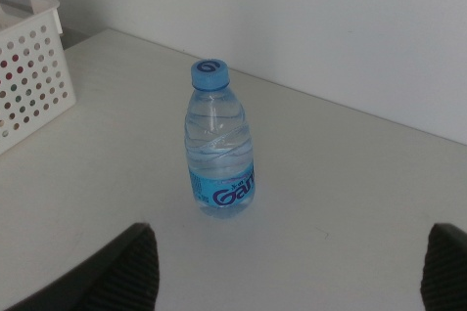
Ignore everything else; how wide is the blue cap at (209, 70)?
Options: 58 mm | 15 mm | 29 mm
29 mm
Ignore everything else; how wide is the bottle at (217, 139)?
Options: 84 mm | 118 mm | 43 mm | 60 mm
60 mm
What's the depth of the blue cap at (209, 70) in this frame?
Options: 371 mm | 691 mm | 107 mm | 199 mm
371 mm
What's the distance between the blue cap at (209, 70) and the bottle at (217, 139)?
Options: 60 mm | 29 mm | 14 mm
60 mm
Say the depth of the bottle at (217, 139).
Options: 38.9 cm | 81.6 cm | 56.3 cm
38.9 cm
